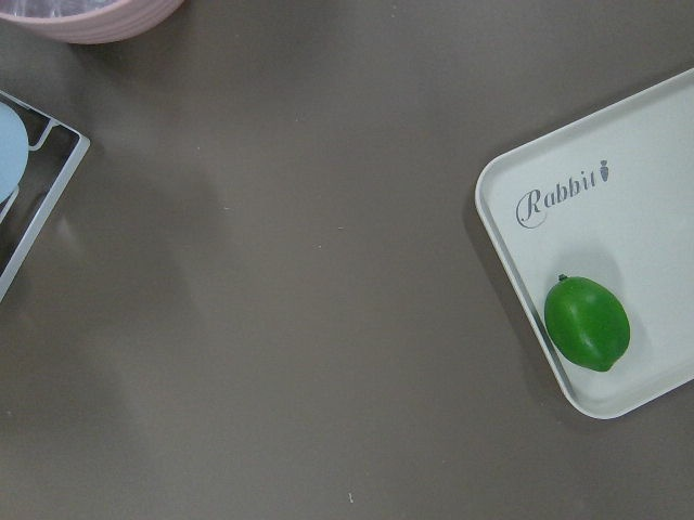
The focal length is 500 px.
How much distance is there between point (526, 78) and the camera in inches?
16.11

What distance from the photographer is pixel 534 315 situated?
1.303 ft

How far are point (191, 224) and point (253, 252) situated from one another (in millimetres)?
53

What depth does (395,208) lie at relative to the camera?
15.71 inches

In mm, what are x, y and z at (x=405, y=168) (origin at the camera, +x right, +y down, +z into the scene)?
(46, -75, 401)

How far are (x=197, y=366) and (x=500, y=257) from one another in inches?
9.79

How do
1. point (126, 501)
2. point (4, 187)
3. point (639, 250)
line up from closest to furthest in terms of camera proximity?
point (4, 187) → point (126, 501) → point (639, 250)

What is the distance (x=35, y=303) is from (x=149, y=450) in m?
0.141

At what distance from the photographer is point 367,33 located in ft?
1.329

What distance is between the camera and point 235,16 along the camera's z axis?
0.401m

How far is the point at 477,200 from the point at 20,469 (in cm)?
40.3

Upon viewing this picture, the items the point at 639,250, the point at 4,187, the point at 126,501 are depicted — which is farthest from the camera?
the point at 639,250

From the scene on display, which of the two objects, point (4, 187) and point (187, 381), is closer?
point (4, 187)

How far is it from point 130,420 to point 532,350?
31.6 centimetres

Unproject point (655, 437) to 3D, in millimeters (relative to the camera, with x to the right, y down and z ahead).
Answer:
(245, 139, 400)

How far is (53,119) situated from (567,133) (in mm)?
399

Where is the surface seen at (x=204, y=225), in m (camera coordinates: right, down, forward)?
(-0.111, -0.029, 0.392)

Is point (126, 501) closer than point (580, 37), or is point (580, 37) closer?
point (126, 501)

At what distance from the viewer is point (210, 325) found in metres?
0.389

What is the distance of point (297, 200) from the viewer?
39.6 cm

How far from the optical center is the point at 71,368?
38.3cm

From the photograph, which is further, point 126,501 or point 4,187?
point 126,501

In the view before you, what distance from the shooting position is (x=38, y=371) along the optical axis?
382mm
